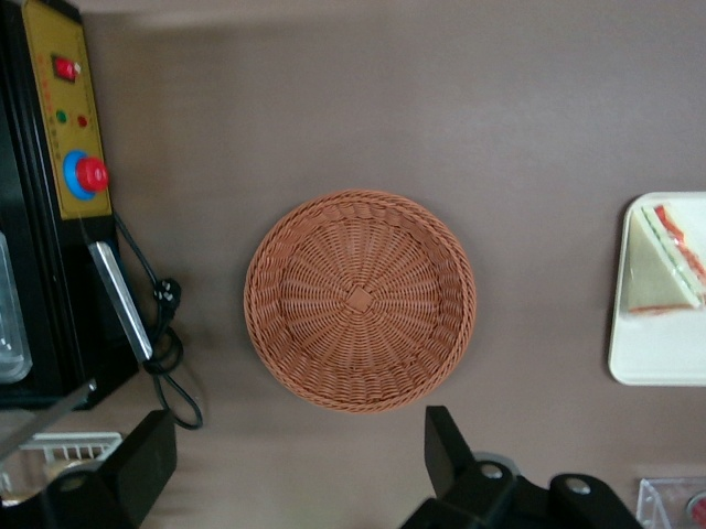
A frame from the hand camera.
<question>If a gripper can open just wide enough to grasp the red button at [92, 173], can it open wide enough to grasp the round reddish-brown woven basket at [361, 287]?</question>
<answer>no</answer>
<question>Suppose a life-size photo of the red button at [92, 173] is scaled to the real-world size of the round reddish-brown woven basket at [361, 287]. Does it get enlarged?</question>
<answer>yes</answer>
